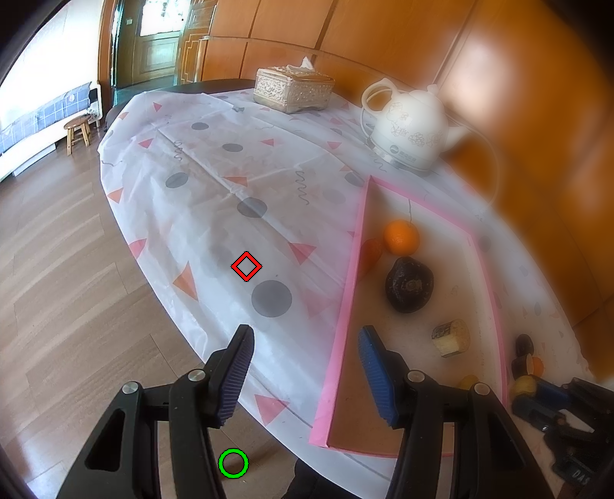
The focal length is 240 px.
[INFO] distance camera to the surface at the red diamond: 19.0 cm
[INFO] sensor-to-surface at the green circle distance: 44.8 cm
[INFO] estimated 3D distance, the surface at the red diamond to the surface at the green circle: 60.5 cm
